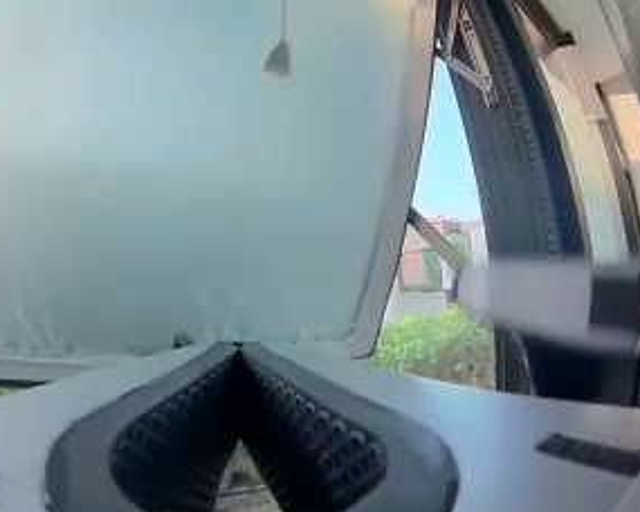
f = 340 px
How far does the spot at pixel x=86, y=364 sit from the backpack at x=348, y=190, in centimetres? I don't see any backpack in this image.
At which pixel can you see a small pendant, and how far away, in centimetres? x=279, y=57, 43.8 cm
